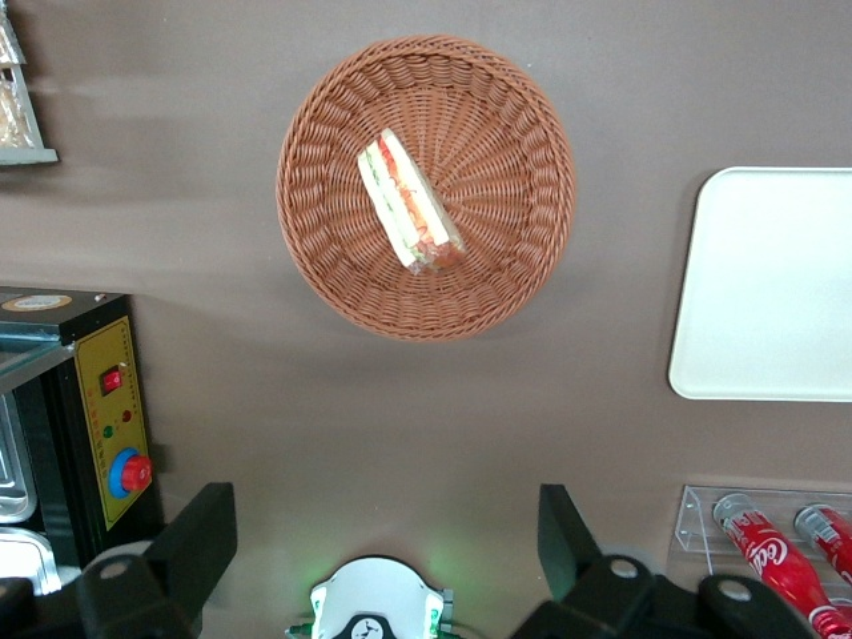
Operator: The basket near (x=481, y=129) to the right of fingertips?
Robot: yes
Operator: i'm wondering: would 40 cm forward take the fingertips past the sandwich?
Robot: yes
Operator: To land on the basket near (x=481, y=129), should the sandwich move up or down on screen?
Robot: up
